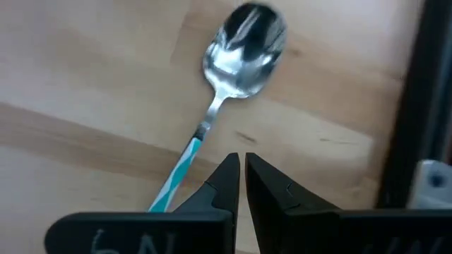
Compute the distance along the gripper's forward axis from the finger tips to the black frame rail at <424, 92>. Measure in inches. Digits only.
1.8
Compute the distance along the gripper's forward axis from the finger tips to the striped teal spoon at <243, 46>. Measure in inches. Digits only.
1.1
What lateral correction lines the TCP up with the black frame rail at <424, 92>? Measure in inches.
right by 4.6
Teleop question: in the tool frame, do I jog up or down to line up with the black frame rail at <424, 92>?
up
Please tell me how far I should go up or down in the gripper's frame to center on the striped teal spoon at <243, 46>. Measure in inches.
up by 2.1
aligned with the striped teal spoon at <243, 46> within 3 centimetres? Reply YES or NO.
NO
